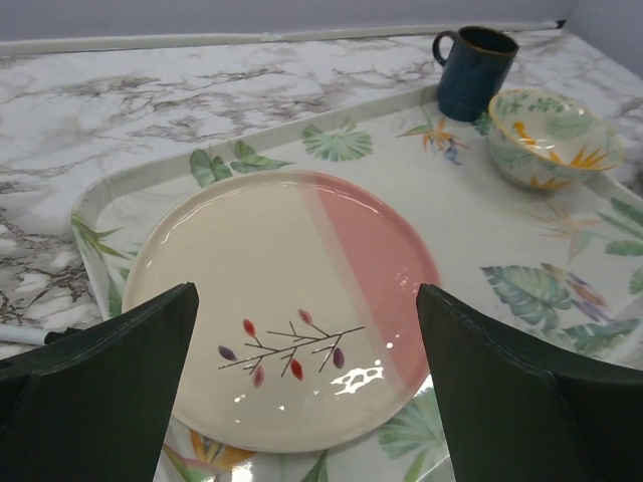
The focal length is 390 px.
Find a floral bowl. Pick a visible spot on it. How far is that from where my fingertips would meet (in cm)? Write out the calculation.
Where the fingertips would meet: pixel (307, 295), depth ≈ 14.9 cm
Floral bowl: pixel (548, 143), depth ≈ 39.8 cm
Forward = object depth - fingertip depth = 39.8 - 14.9 = 24.9 cm
Right of the fingertips ≈ 23.5 cm
Down from the fingertips ≈ -12.4 cm
Total distance = sqrt(forward^2 + right^2 + down^2) = sqrt(24.9^2 + 23.5^2 + (-12.4)^2) = 36.4 cm
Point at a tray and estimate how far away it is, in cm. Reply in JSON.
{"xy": [548, 263], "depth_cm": 31.8}
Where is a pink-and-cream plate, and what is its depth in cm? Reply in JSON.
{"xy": [306, 270], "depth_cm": 27.6}
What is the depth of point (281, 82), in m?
0.455
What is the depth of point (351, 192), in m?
0.320
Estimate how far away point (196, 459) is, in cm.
20.7
